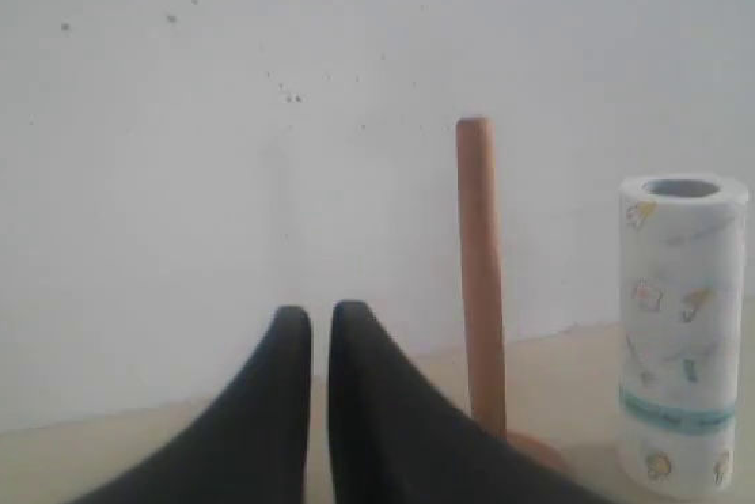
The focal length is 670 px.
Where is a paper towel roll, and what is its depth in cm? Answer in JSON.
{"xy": [682, 220], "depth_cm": 46.2}
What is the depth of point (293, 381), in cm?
8.7
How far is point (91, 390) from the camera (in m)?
0.722
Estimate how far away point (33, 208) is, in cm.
65.2
